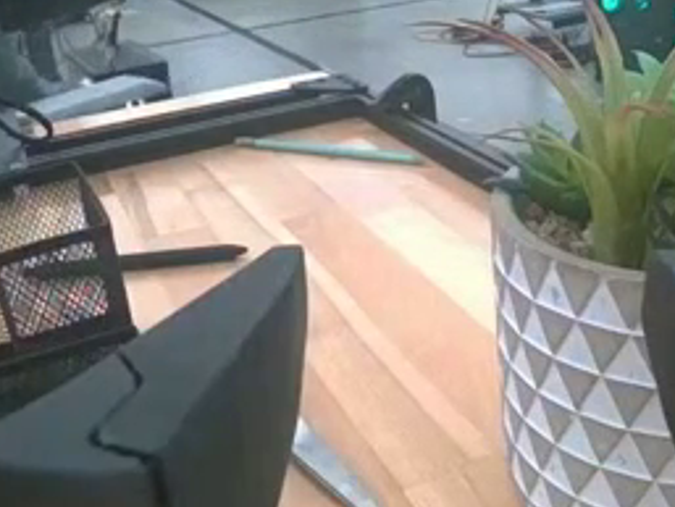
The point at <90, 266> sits 41.9 centimeters from the camera.
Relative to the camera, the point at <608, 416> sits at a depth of 26.7 centimeters.
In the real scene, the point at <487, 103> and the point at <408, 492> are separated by 307.2 centimeters, point to point.
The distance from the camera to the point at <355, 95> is 81.5 centimeters.
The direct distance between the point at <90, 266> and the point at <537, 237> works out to 23.1 centimeters.
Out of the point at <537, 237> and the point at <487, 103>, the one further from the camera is the point at <487, 103>.
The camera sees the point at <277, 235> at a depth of 58.9 centimeters.
